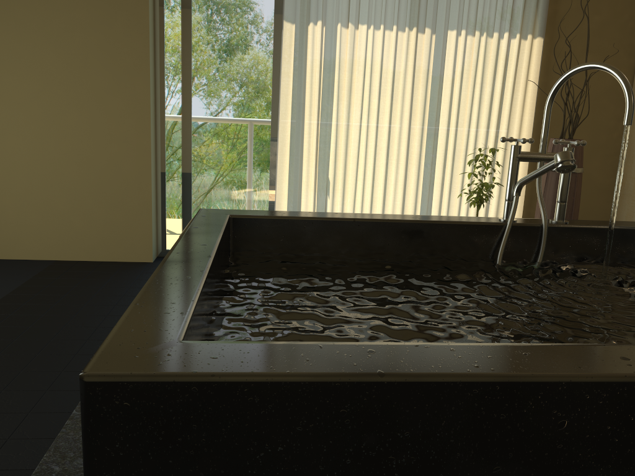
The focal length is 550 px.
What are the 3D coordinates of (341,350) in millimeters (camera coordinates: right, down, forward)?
(30, 148, 672)

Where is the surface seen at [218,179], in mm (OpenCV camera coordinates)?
(-698, -355, 3881)

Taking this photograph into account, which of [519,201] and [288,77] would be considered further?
[519,201]

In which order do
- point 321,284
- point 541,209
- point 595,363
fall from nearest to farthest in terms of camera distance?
point 595,363, point 321,284, point 541,209

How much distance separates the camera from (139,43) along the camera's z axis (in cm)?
350

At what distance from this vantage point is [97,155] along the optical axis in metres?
3.61

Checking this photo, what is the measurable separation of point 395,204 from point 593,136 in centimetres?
149

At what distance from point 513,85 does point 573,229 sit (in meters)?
2.37

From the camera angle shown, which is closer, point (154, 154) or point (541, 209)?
point (541, 209)

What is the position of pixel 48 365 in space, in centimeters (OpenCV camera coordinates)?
(-109, 55, 222)

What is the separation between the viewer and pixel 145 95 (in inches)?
140

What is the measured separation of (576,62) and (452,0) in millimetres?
972

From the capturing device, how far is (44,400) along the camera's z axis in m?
1.95

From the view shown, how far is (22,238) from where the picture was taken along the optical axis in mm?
3676

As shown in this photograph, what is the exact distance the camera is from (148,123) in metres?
3.60

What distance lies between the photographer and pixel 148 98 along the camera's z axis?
357 centimetres

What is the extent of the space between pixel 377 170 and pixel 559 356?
10.2ft

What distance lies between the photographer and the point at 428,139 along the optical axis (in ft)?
12.3

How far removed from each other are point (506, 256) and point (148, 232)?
8.91ft

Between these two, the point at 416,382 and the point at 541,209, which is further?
the point at 541,209

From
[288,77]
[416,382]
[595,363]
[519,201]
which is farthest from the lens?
[519,201]

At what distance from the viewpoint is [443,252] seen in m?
1.62

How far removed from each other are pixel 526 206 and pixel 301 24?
2.02 meters
